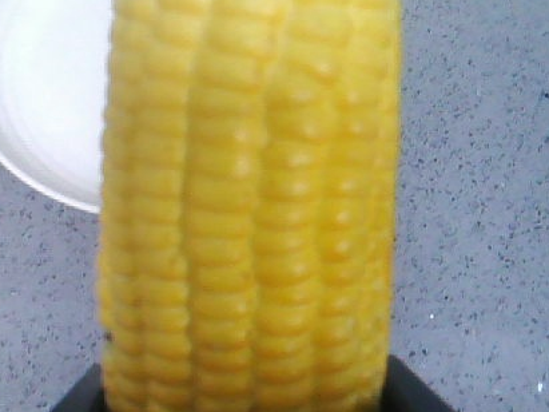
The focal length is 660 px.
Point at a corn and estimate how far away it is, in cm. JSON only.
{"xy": [251, 138], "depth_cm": 8.4}
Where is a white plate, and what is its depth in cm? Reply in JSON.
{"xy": [35, 18], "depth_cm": 36.0}
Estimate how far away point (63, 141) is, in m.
0.34
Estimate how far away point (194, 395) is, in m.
0.09
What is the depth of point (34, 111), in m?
0.34
